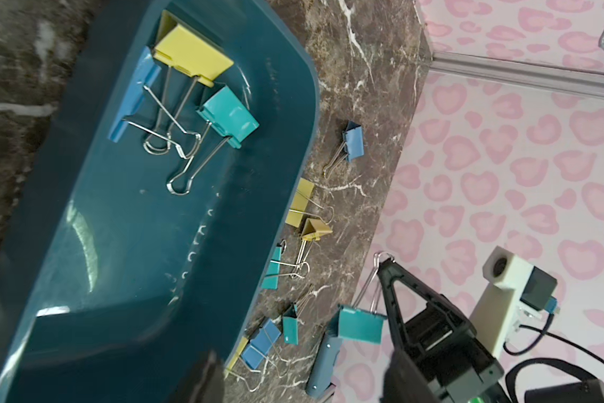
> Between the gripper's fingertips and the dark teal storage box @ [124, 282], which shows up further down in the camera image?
the gripper's fingertips
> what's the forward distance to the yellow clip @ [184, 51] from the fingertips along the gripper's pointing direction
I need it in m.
approx. 0.171 m
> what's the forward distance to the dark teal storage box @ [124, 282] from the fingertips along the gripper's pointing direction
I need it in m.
approx. 0.127 m
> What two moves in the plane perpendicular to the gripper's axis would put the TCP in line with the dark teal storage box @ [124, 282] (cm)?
left 12.4 cm; down 9.2 cm
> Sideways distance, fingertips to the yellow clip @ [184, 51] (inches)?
left 2.9 in
